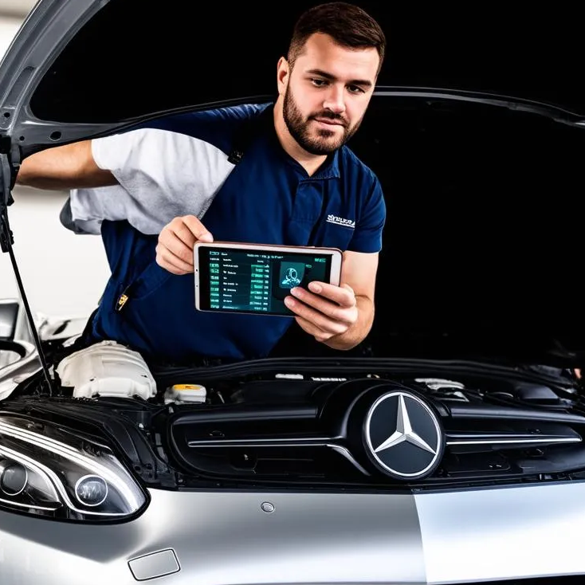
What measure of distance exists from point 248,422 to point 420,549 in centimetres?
45

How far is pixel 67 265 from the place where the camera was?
944 cm

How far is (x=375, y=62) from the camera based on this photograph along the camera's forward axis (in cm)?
240

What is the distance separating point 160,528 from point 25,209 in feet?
26.0

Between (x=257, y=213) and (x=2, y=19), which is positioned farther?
(x=2, y=19)

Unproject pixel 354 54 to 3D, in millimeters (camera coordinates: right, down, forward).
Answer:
(150, -578, 2358)

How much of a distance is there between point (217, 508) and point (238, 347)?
3.23ft

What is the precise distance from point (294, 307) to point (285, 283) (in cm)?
6

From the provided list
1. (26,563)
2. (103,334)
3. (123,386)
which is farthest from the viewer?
(103,334)

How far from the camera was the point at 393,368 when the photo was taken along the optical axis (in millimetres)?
2463

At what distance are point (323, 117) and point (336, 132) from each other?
0.25 ft

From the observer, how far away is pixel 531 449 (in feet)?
6.60

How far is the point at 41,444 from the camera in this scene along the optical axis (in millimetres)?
1730

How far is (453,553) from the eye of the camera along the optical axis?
1661 millimetres

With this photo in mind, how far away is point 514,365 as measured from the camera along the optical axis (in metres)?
2.71

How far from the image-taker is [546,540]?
5.70 ft

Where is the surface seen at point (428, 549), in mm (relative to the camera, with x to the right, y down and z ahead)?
(227, 430, 1649)

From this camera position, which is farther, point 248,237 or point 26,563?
point 248,237

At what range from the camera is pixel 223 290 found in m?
2.23

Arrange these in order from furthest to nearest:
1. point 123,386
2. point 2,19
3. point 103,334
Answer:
point 2,19 → point 103,334 → point 123,386

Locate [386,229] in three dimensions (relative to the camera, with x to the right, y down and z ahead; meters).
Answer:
(0.26, -0.18, 2.72)

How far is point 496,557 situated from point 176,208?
1329 mm

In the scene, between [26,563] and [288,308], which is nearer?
[26,563]
